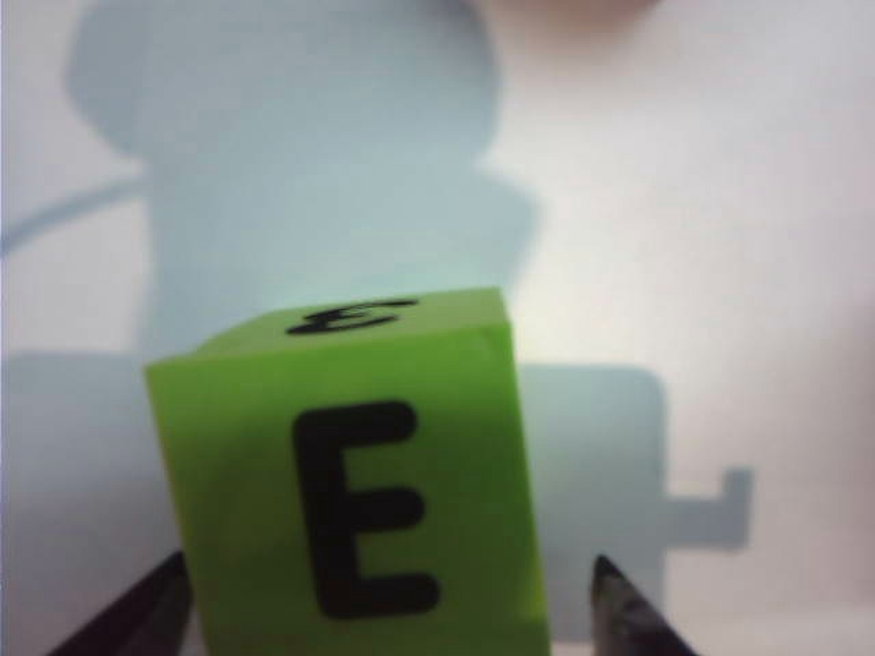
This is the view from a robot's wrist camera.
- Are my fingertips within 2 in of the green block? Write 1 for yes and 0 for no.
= 1
